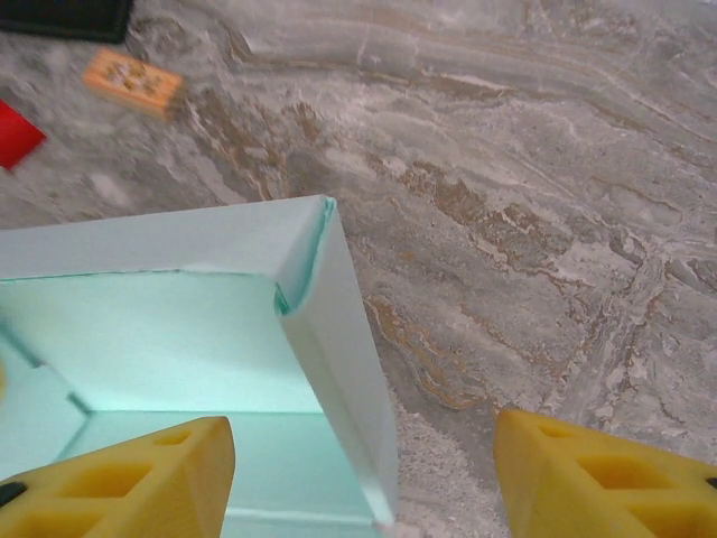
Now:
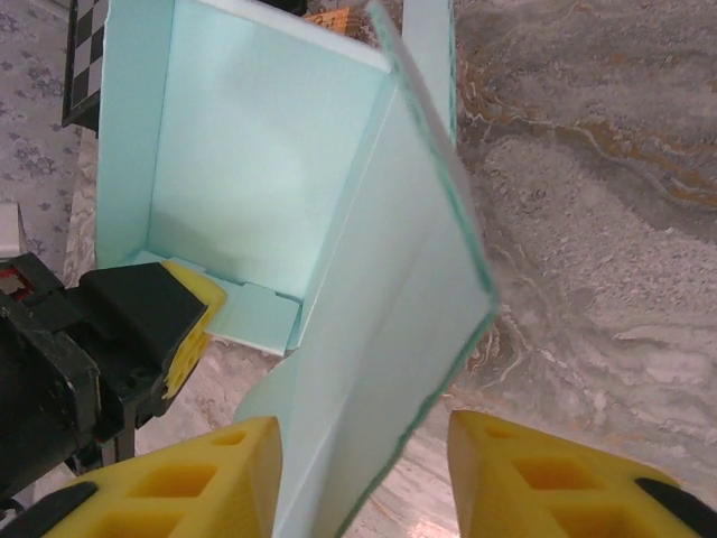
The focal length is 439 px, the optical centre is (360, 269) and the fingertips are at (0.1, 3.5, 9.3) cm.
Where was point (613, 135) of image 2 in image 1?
[393, 319]
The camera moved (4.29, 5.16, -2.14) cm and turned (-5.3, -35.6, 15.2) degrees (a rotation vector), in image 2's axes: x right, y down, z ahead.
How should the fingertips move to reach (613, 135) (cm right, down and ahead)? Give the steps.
Same point in image 1: (393, 319)
Lens distortion: small
Corrected for the turn = (393, 319) rotated by (5.3, 35.6, -15.2) degrees = (733, 228)
Shift in x = 733 − 613 = 120 px
Pixels from centre = 733 − 360 = 373 px
Depth = (focal length × move right − pixels from centre × move ahead) ÷ shift = (439 × 4.29 − 373 × (-2.14)) ÷ 120 = (1883.31 − (-798.22)) ÷ 120 = 2681.53 ÷ 120 = 22.3 cm
Right of the camera ≈ 13.0 cm
Down from the camera ≈ -6.9 cm
From the fingertips = (right, down, depth) − fingertips = (13.0, -6.9, 22.3) − (0.1, 3.5, 9.3) = (12.9, -10.4, 13.0) cm
Would the fingertips close on that exact spot? no
